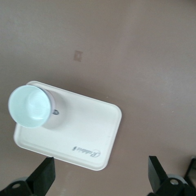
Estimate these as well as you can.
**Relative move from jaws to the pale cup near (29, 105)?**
0.240 metres to the left, 0.016 metres up and 0.313 metres forward

